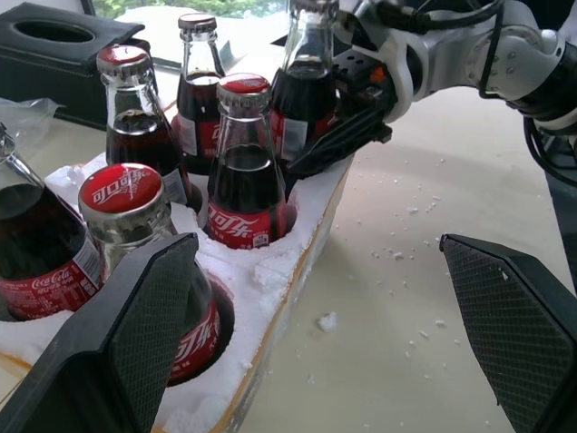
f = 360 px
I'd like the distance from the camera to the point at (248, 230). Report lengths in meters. 0.212 m
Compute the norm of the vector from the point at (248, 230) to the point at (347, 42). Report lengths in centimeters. 15.8 cm
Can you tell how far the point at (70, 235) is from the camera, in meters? 0.175 m
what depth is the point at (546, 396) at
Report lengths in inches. 2.4 in
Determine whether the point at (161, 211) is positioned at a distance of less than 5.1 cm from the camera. no
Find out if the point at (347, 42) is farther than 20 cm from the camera yes
